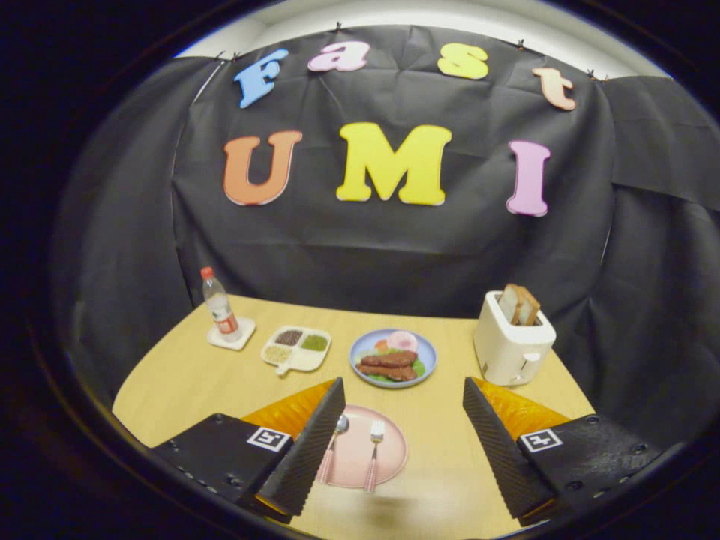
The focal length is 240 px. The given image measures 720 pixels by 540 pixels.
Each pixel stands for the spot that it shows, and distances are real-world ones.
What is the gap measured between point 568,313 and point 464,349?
635mm

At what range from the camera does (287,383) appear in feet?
1.47

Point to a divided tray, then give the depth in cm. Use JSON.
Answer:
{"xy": [296, 349], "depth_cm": 54.1}

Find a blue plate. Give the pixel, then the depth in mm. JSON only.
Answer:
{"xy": [393, 358], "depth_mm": 483}

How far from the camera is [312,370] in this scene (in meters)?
0.49

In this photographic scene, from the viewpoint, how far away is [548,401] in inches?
12.69

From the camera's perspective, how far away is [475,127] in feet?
1.95

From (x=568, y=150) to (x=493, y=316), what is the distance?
78.5 cm

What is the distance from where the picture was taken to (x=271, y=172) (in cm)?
73.2

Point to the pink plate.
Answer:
(358,457)

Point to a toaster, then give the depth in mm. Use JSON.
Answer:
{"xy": [513, 341], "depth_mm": 367}

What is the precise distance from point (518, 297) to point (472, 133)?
0.61 meters

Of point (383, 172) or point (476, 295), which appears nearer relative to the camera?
point (383, 172)

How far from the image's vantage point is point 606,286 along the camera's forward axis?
56.4cm

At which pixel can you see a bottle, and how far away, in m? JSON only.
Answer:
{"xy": [219, 306], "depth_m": 0.510}

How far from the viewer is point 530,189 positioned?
61.8 cm

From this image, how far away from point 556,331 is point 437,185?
34.39 inches

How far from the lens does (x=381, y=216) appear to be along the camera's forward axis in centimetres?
74.0

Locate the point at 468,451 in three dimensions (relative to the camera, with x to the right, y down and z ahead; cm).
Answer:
(15.9, 36.1, 26.5)

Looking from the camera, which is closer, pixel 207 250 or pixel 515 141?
pixel 515 141

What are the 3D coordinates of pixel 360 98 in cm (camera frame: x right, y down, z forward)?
(-4.5, -65.9, 61.3)
